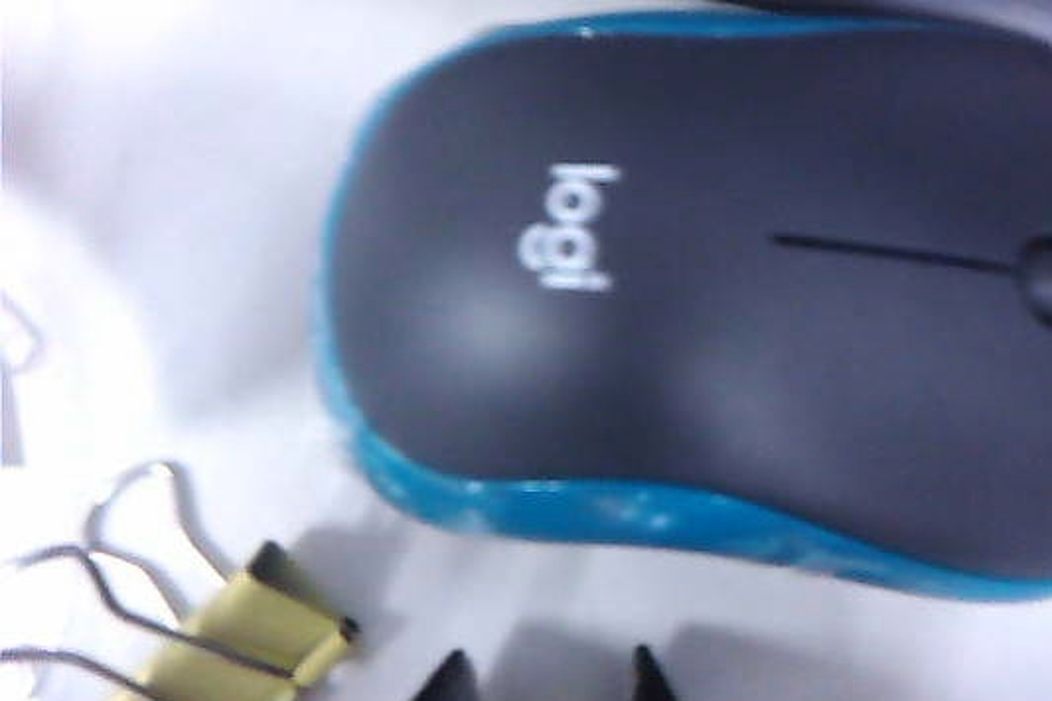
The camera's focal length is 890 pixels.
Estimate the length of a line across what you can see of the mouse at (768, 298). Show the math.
True span ≈ 5.2 cm
Opposite edges: (733, 555), (807, 15)
Span in the image = √((807 − 733)² + (555 − 15)²) = 545 px
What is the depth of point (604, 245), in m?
0.076
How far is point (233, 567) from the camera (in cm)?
11.1
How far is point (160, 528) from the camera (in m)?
0.112
